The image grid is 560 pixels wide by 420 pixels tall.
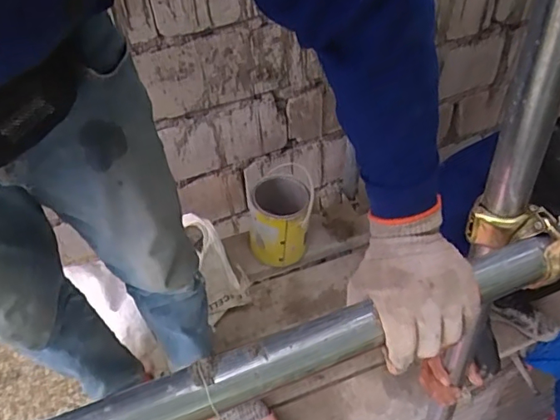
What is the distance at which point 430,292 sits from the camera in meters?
0.455

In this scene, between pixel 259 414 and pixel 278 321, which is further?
pixel 278 321

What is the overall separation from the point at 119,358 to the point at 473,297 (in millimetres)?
715

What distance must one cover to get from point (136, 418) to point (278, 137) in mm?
1190

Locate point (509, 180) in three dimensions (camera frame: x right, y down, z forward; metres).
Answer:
(0.244, -0.031, 0.534)

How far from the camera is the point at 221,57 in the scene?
126.6 centimetres

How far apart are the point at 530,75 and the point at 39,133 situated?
466 mm

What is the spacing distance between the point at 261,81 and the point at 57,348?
2.747ft

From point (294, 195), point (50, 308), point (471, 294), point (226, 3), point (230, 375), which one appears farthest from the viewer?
point (294, 195)

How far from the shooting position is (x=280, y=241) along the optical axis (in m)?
1.302

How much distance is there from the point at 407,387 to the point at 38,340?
2.584 ft

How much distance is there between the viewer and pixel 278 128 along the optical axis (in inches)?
59.09

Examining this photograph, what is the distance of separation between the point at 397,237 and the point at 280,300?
85.0 cm

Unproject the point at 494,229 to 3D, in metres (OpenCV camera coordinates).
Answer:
(0.241, 0.021, 0.567)

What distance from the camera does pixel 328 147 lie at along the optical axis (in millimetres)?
1620

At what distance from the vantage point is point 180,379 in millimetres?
422

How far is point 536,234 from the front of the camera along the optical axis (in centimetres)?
53.9

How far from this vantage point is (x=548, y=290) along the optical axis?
5.660ft

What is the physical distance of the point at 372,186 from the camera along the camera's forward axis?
1.560ft

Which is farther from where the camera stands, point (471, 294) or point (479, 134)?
point (479, 134)

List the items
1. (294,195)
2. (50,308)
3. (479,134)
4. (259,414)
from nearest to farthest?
(50,308)
(259,414)
(294,195)
(479,134)

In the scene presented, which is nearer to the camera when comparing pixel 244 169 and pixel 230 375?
pixel 230 375

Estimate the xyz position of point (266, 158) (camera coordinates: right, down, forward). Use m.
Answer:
(-0.041, -0.159, 1.567)
